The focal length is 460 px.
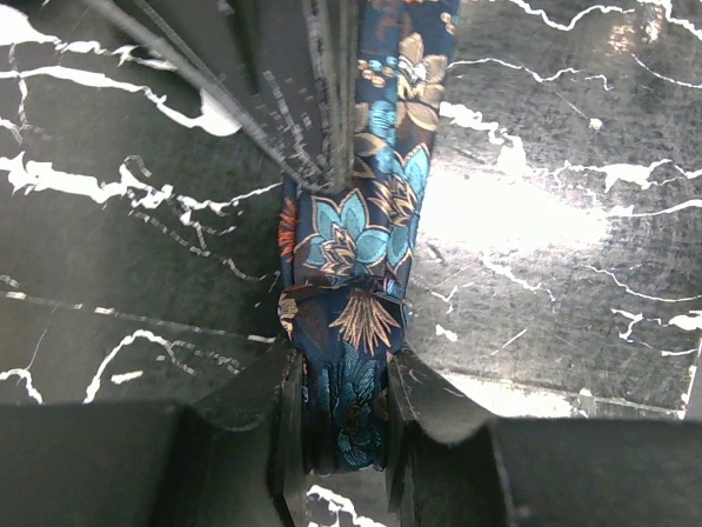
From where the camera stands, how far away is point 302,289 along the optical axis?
0.12 m

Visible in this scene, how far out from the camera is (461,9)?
150 mm

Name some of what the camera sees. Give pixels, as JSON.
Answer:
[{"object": "tie", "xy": [361, 229]}]

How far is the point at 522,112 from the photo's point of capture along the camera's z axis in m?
0.15

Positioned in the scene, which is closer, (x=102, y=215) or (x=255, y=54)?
(x=255, y=54)

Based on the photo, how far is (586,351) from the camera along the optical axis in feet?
0.52

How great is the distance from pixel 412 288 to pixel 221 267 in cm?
6.6

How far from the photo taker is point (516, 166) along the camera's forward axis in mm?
154

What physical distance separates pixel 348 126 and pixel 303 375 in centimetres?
6.7

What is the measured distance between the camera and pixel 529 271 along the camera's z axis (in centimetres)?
15.7

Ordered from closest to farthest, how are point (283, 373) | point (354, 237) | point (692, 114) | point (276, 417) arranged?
point (276, 417)
point (283, 373)
point (354, 237)
point (692, 114)

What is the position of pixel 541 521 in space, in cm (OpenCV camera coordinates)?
(1.3, 1.8, 3.0)

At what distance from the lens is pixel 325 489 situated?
165mm

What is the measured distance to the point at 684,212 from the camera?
154 millimetres

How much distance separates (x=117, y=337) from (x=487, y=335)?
130 millimetres

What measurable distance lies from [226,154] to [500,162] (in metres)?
0.09

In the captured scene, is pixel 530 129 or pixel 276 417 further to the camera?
pixel 530 129

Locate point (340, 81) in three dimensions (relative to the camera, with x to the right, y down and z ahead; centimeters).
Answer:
(-0.3, -4.5, 11.5)
